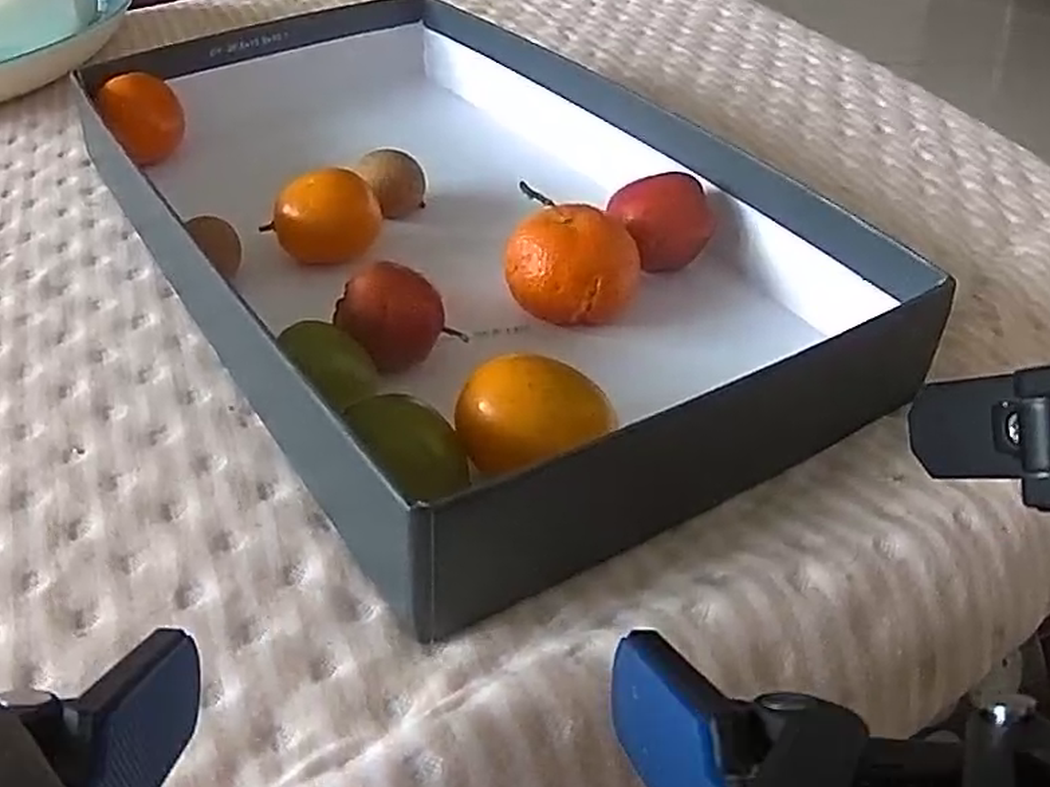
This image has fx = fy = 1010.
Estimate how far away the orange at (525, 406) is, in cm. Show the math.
Real size ≈ 3.4 cm
Endpoints: (456, 432), (592, 381)
Apparent size = √((592 - 456)² + (432 - 381)²) = 145 px
Depth = focal length × real size / apparent size = 1010 × 3.4 / 145 = 23.7 cm
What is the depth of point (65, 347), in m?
0.301
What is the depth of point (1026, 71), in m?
2.014
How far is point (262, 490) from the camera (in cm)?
25.2
